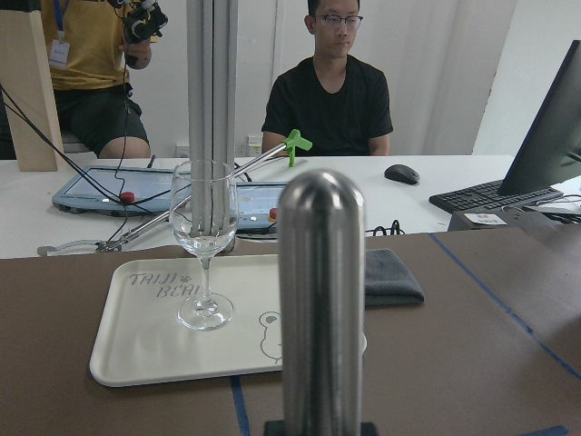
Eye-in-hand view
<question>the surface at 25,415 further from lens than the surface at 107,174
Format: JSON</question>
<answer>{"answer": false}</answer>
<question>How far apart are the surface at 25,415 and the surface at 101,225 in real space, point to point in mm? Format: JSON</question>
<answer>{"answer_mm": 575}</answer>
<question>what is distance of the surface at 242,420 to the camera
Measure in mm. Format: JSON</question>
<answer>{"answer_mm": 410}</answer>
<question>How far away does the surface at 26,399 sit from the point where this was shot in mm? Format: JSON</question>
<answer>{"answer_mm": 409}</answer>
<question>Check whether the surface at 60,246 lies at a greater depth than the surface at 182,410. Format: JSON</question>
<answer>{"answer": true}</answer>
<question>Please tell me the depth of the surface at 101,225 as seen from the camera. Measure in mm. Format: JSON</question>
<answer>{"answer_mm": 917}</answer>
